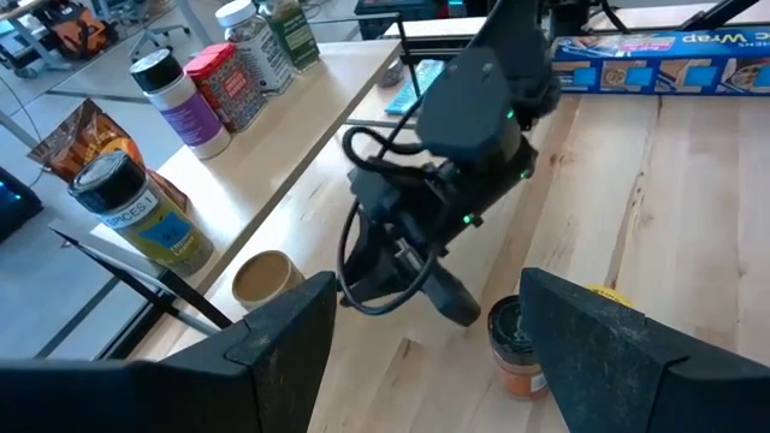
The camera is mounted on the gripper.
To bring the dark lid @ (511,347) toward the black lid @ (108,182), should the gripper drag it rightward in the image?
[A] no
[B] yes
A
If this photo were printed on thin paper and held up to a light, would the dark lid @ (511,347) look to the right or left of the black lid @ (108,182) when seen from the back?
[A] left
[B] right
A
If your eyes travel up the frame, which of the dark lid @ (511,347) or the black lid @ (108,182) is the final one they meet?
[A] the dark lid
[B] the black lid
B
